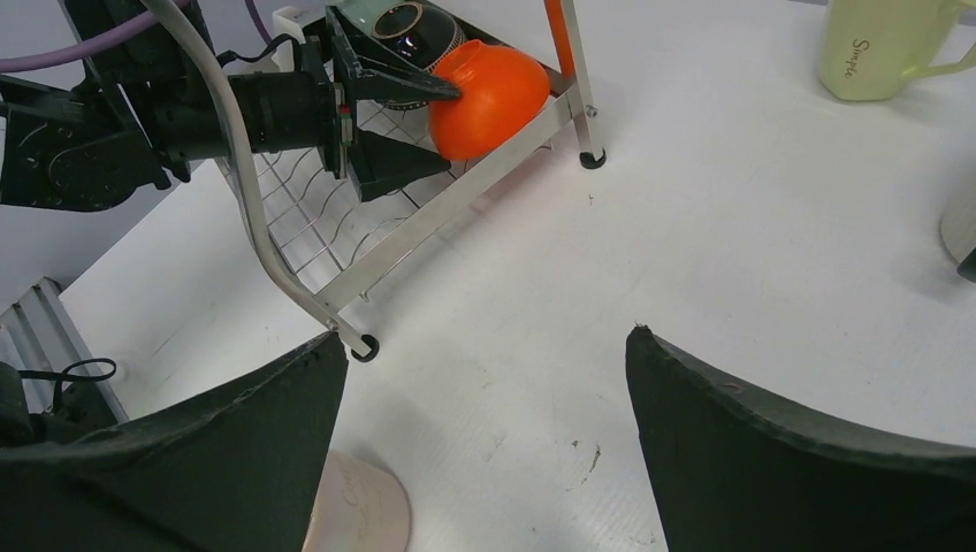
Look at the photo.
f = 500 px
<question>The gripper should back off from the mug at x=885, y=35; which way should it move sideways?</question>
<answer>Left.</answer>
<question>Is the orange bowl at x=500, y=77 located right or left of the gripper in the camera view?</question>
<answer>Right.</answer>
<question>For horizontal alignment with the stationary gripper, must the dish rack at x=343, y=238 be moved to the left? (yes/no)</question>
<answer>No.</answer>
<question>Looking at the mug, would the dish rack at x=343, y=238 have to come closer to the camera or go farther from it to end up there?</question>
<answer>Closer.</answer>
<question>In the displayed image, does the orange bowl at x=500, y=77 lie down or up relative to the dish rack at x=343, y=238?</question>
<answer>Up.</answer>
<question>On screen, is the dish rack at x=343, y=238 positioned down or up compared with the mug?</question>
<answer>Down.</answer>
